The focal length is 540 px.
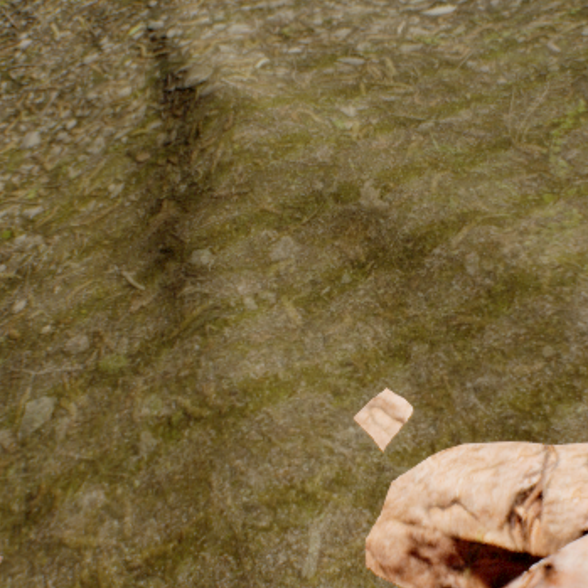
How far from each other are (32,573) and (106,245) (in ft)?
38.0

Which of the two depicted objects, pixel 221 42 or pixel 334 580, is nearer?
pixel 334 580

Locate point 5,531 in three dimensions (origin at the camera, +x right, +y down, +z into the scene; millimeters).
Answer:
(-7259, 6194, 14901)

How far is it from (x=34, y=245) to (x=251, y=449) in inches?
584

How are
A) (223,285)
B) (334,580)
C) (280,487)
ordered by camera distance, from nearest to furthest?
(334,580)
(280,487)
(223,285)

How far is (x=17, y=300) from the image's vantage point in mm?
21406

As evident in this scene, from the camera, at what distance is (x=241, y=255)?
1782 cm

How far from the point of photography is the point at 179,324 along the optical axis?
661 inches

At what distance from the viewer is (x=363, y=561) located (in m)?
10.5

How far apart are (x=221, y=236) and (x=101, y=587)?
34.8ft

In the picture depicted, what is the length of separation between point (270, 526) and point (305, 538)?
849 mm

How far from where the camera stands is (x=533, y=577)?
27.9 ft

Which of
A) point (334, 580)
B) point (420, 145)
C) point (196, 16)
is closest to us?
point (334, 580)

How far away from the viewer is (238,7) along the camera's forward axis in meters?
30.5

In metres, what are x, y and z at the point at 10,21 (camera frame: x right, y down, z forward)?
(-17.28, -16.97, 38.92)

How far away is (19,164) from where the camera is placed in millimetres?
28031

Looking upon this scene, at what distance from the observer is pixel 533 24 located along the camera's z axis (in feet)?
74.2

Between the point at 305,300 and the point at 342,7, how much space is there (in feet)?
63.4

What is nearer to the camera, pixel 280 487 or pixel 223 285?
pixel 280 487

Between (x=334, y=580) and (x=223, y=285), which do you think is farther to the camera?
(x=223, y=285)

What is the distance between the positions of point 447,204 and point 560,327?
5.83 meters

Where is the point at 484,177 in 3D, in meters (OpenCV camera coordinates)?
(6.17, -3.71, 16.84)

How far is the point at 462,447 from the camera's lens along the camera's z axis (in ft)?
37.3
